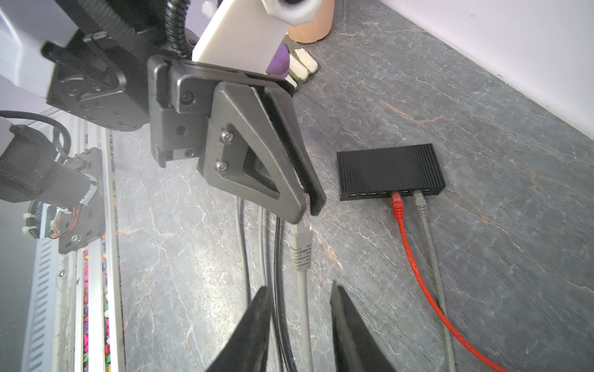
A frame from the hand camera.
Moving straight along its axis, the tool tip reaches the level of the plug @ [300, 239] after 3.3 centimetres.
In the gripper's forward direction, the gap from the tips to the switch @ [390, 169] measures 21.1 centimetres.
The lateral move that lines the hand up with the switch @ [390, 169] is 13.4 centimetres to the right.
